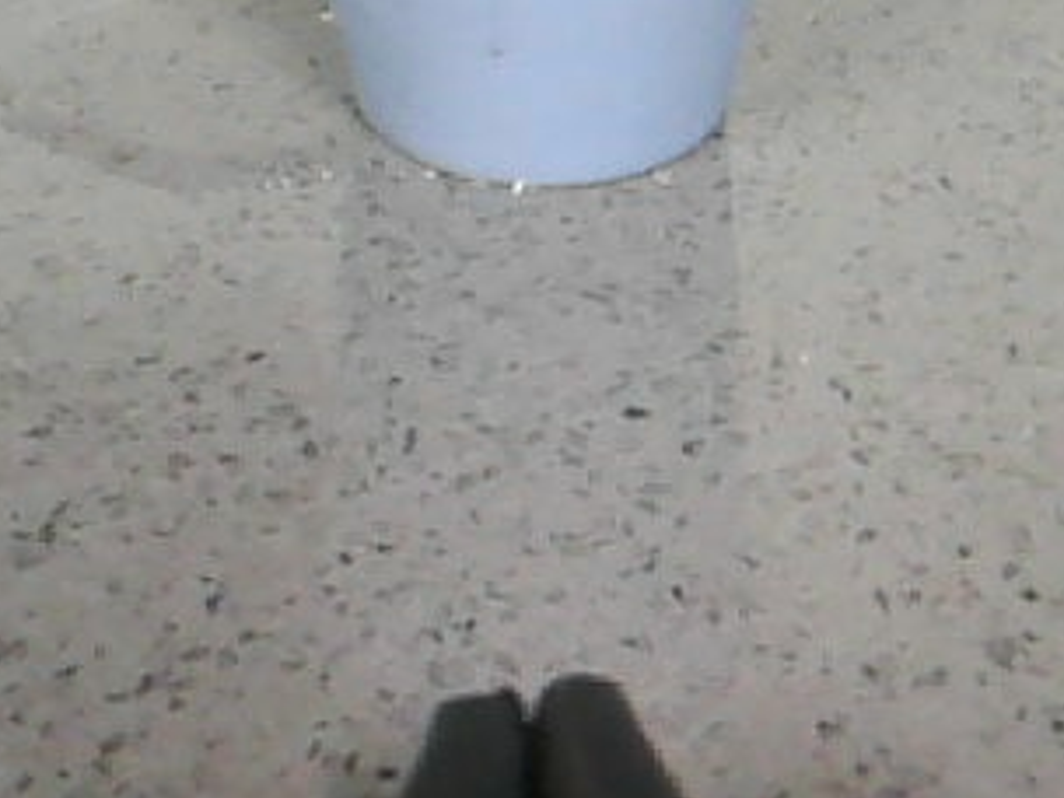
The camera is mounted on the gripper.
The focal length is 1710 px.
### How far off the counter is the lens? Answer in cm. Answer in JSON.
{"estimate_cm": 12.5}

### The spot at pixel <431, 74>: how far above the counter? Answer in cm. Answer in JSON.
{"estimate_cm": 1.6}

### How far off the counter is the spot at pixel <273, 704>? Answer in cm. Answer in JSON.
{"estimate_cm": 0.0}

